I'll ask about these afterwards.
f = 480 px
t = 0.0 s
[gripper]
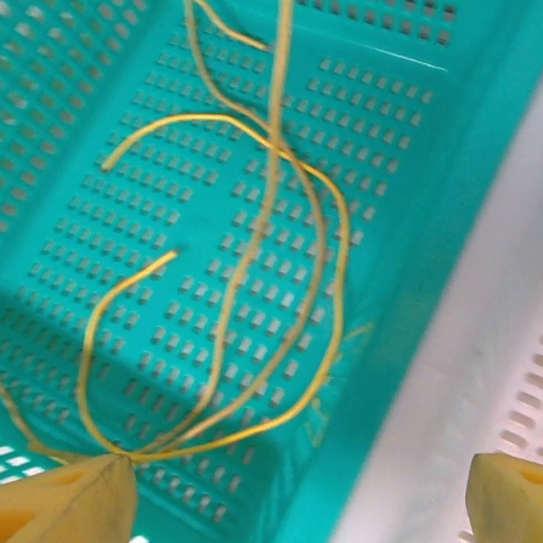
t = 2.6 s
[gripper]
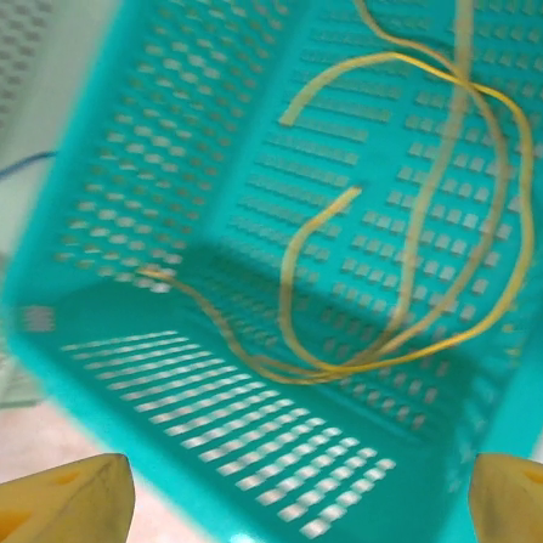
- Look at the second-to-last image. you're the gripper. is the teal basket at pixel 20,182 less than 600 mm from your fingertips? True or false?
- True.
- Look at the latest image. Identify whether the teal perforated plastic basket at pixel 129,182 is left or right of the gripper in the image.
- Left.
